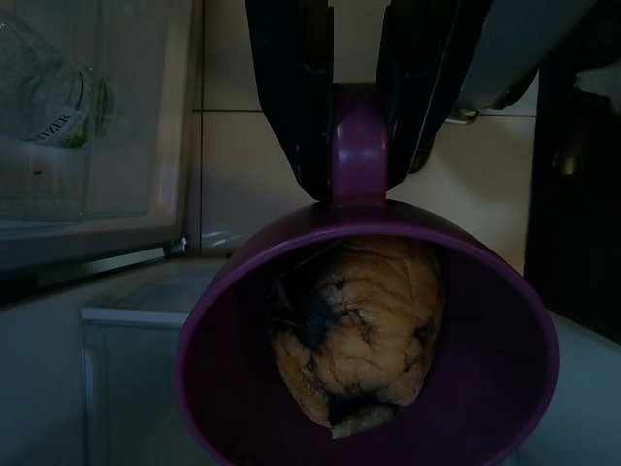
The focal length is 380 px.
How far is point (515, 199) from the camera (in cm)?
65.6
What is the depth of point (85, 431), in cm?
42.8
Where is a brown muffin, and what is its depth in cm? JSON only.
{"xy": [359, 306], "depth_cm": 10.2}
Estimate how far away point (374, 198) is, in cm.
8.4
